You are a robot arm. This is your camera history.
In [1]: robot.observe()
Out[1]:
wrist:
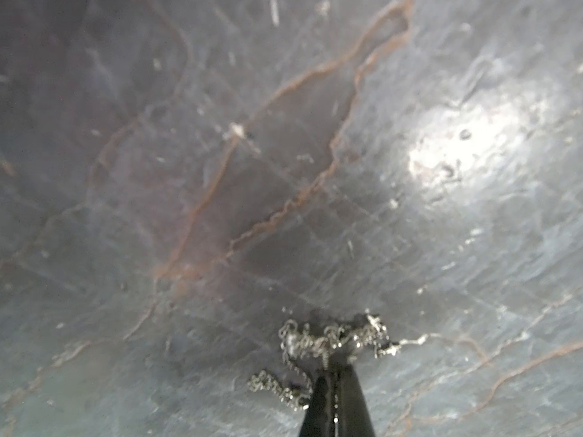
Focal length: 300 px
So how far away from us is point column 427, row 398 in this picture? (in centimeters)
9.6

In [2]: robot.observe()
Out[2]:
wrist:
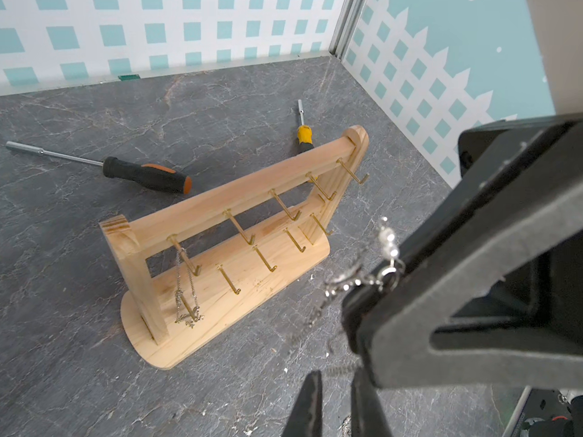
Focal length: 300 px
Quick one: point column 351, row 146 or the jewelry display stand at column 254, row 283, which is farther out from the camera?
jewelry display stand at column 254, row 283

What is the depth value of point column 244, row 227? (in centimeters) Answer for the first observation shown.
7.0

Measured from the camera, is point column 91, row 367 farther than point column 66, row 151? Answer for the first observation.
Yep.

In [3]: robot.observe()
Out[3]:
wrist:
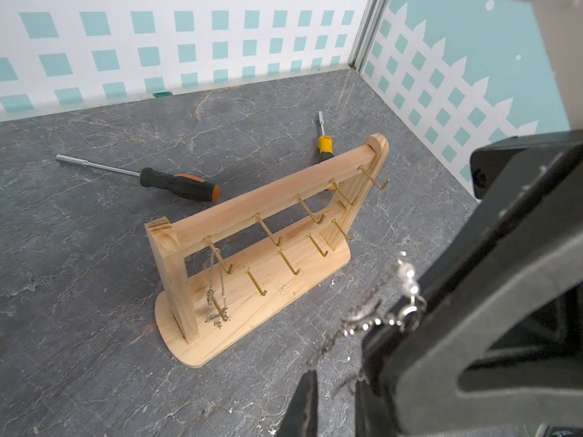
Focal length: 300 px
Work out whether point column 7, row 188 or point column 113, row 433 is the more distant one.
point column 7, row 188

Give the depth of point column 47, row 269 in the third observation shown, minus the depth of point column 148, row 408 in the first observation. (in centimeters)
26.3

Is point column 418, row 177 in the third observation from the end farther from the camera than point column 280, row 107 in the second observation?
Nope.

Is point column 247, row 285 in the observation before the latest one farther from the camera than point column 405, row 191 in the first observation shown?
Yep.

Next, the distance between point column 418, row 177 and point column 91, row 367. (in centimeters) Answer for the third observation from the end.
10.2

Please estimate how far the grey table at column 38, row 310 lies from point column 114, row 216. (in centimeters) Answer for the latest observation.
11.8

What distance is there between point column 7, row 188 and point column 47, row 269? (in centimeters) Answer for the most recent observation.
11.6

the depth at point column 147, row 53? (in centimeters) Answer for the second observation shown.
55.2

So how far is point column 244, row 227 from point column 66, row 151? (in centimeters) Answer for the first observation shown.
3.5

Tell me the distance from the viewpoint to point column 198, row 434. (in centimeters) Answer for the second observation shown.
30.3

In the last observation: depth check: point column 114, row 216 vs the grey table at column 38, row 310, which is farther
point column 114, row 216

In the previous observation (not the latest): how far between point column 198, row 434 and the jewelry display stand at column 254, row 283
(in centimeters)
14.8

